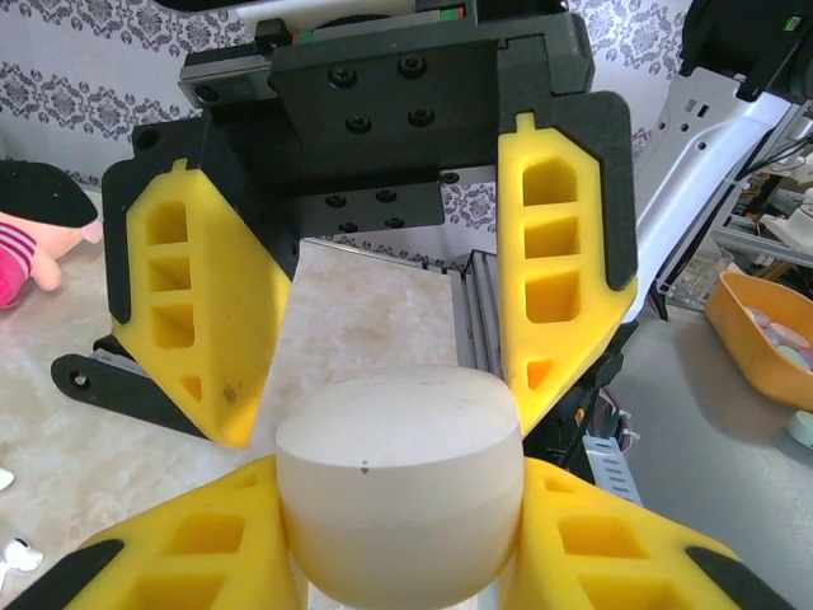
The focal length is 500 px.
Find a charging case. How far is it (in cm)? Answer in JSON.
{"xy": [399, 489], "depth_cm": 6.4}
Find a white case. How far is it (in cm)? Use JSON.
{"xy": [399, 458], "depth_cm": 6.5}
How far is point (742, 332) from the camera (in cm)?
69.3
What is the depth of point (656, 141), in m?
0.371
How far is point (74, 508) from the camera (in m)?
0.341
